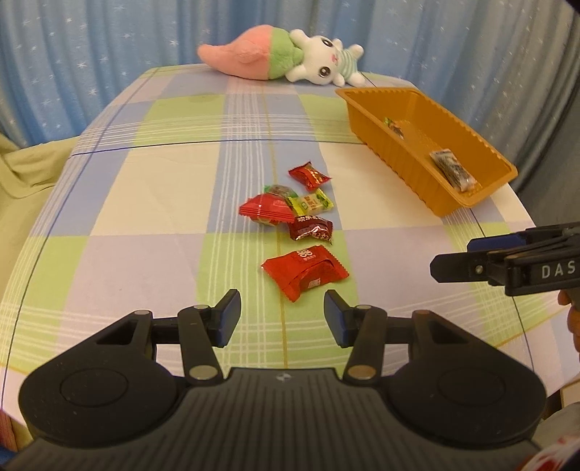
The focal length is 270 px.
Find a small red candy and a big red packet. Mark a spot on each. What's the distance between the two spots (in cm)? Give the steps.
Small red candy: pixel (309, 175), depth ≈ 32.0 cm
Big red packet: pixel (305, 271), depth ≈ 23.1 cm
Difference across the image ≈ 10.2 cm
Depth difference = 32.0 − 23.1 = 8.9 cm
Distance = √(difference across the image² + depth difference²) = √(10.2² + 8.9²) = 13.5 cm
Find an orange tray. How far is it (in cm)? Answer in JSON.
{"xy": [388, 134], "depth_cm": 31.8}
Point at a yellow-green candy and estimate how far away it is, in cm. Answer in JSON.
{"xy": [311, 202], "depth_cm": 29.9}
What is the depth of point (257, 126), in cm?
41.2
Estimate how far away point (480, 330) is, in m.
0.220
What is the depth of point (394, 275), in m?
0.261
